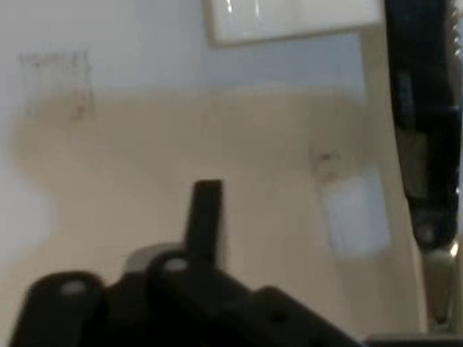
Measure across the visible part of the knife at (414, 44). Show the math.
True size ≈ 1.7 cm
Edges: (388, 46), (459, 41)
Size in pixels = √((459 - 388)² + (46 - 41)²) = 71 px
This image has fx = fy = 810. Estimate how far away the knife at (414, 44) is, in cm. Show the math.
Distance from the camera = focal length · true size / size in pixels = 810 · 1.7 / 71 = 19.4 cm
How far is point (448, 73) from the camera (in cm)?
19.3
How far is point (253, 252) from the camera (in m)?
0.220
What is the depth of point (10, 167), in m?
0.224
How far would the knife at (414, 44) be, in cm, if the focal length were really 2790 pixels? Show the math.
Distance from the camera = focal length · true size / size in pixels = 2790 · 1.7 / 71 = 66.8 cm
